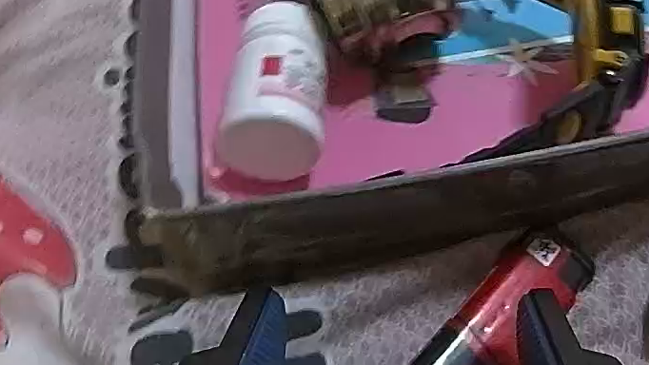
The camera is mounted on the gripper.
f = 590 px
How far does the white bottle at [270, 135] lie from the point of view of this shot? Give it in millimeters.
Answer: 142 mm
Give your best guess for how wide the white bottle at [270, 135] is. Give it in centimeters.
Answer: 2.5 cm
